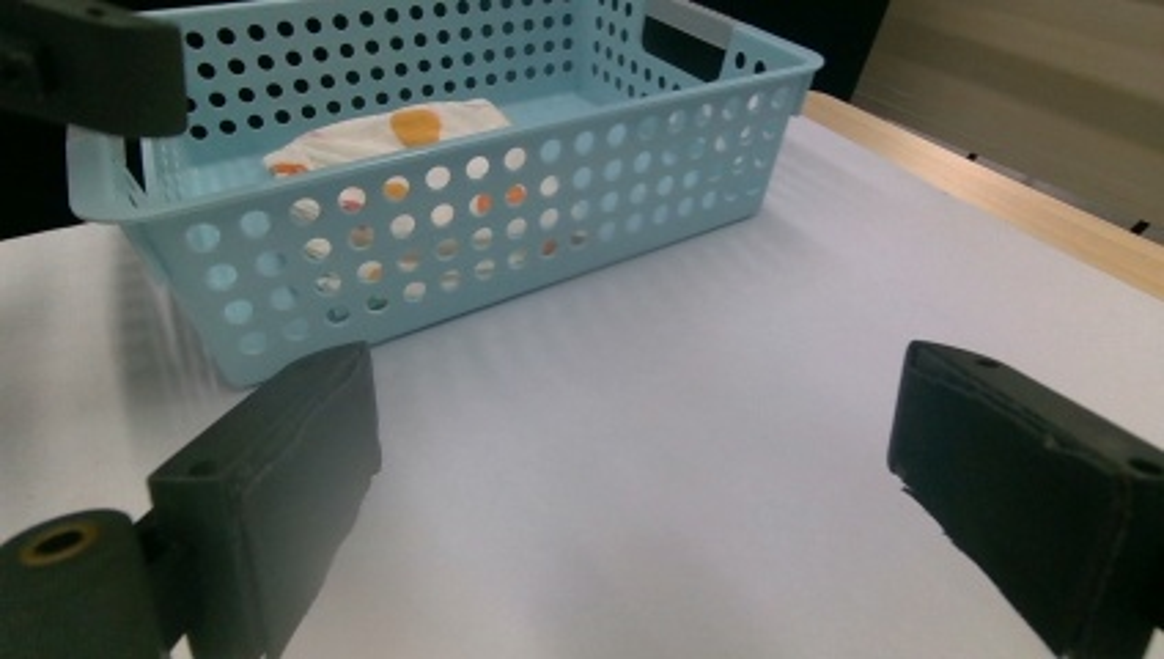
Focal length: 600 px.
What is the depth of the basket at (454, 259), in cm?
24.4
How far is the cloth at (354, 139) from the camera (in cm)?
33.9
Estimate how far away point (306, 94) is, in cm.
35.0
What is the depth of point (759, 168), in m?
0.300
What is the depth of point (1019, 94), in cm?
116.8
